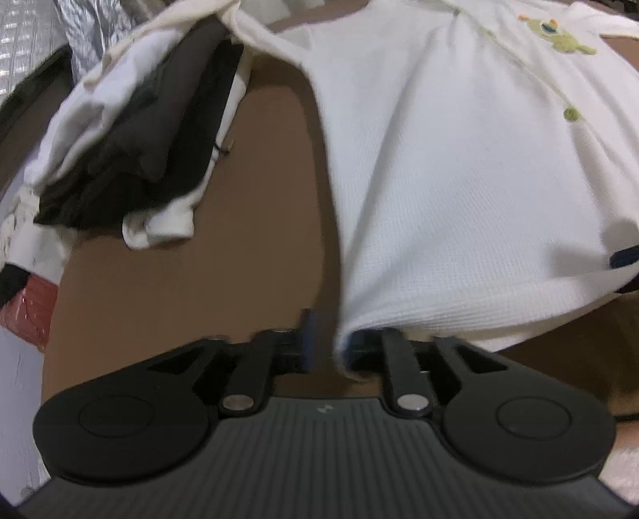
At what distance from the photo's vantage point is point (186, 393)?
0.06m

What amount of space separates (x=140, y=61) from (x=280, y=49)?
198 mm

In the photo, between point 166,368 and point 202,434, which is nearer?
point 202,434

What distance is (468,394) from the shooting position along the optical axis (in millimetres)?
60

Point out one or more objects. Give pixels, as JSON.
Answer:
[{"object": "white waffle-knit garment", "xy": [459, 179]}, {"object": "brown table", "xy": [247, 200]}]

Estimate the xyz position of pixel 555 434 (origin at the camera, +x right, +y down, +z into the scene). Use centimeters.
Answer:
(4.9, 3.6, 4.1)

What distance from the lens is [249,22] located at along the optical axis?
1.078ft

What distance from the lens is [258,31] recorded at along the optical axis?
0.33m

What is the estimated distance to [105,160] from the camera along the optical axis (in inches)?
9.20

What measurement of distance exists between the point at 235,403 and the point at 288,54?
1.442ft

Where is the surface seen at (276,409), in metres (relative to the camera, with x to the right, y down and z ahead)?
(-0.011, 0.032, 0.060)

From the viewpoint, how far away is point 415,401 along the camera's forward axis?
0.201 ft

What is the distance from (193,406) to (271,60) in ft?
1.77

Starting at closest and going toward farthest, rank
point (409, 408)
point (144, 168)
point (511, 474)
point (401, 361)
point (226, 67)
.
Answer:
point (511, 474)
point (409, 408)
point (401, 361)
point (144, 168)
point (226, 67)

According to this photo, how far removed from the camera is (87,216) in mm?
310

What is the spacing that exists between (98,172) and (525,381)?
1.231 ft

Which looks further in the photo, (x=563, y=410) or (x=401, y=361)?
(x=401, y=361)

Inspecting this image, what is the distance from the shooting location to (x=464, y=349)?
0.09 metres
